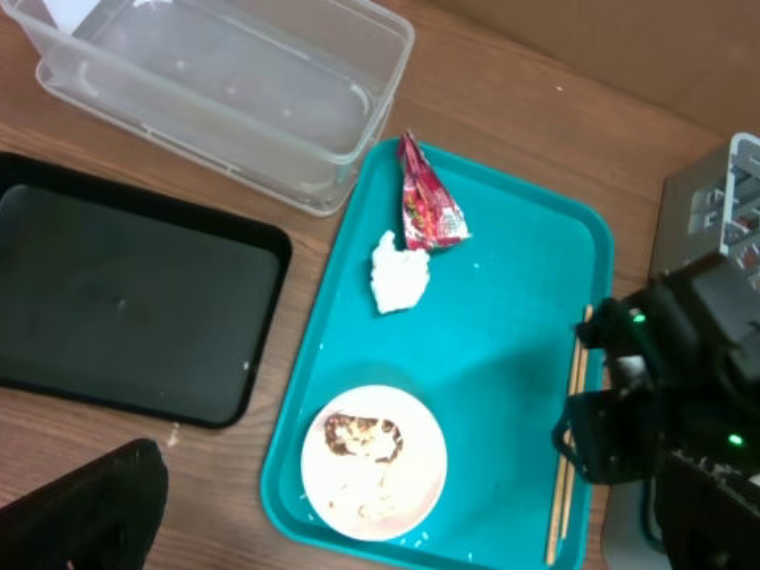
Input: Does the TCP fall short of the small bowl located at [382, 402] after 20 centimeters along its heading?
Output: yes
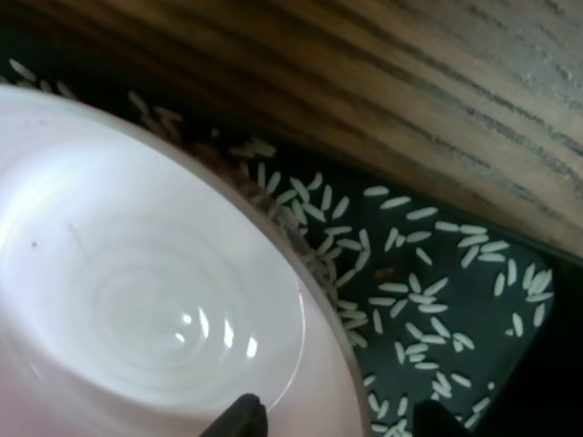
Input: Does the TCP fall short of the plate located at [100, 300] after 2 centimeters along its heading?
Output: yes
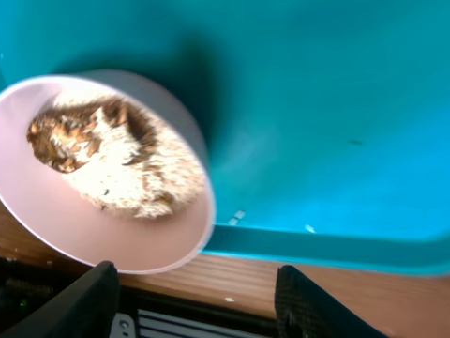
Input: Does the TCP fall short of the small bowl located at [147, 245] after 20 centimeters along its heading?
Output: no
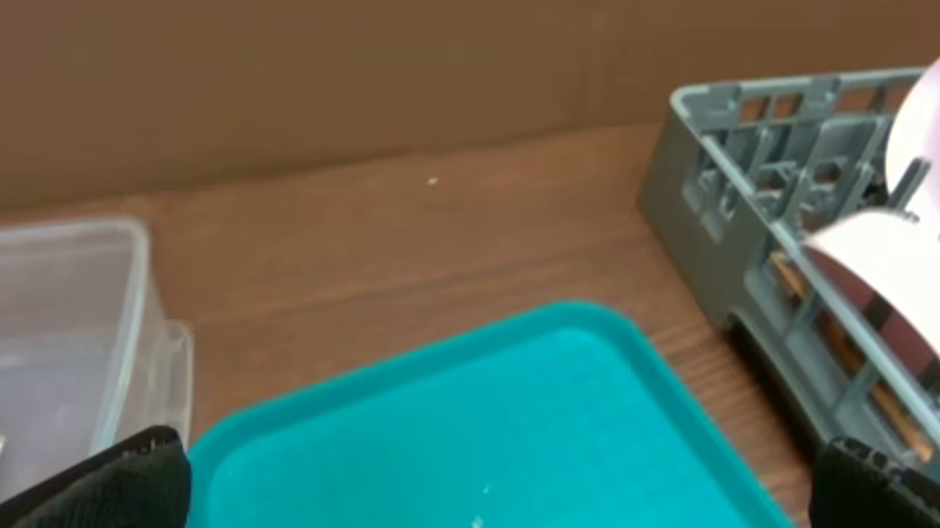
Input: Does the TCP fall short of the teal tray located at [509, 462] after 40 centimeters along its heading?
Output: no
